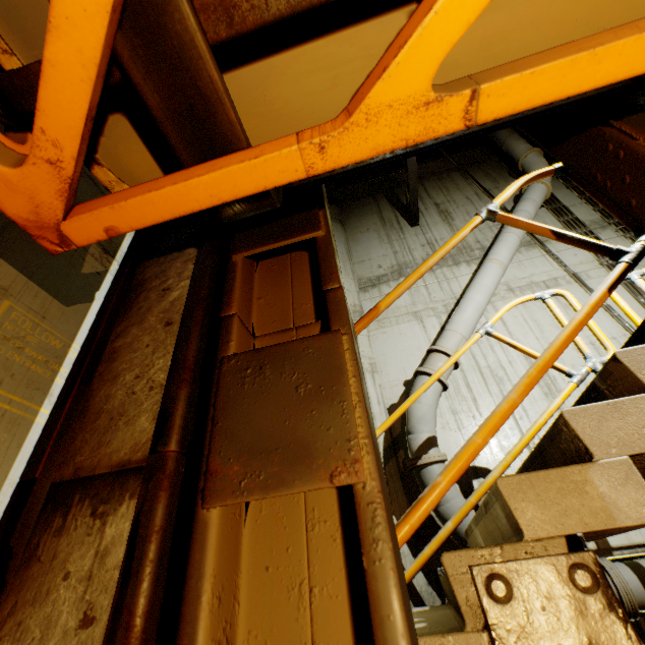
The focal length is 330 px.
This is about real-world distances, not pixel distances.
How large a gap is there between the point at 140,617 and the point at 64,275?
4300mm

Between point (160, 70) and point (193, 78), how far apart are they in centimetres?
8

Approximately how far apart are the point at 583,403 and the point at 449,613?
4.85 feet

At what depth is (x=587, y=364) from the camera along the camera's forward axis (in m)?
3.36

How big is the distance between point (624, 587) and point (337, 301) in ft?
19.0

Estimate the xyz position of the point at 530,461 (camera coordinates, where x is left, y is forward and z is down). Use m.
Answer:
(-1.32, 2.05, 0.88)

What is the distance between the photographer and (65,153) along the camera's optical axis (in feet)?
2.98

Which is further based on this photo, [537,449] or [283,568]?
[537,449]

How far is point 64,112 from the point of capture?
2.75ft

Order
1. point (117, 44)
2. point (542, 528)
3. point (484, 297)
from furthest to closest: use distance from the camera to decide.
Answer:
1. point (484, 297)
2. point (542, 528)
3. point (117, 44)

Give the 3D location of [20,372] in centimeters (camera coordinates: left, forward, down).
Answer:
(293, 318, 49)

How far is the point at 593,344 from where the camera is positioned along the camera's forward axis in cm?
663

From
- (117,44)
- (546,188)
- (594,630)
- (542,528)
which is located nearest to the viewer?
(117,44)

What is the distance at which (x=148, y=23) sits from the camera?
0.80 metres

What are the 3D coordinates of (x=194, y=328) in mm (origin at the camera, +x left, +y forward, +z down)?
(522, 1336, 23)

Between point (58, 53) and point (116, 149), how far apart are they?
1.71ft

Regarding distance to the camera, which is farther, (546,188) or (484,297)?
(546,188)

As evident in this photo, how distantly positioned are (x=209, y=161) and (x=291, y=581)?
1251 millimetres

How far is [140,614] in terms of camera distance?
2.54 feet

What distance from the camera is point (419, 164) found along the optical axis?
1244 cm

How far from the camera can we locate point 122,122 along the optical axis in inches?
46.3

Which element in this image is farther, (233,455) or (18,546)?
(18,546)

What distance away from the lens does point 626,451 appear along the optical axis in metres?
1.39
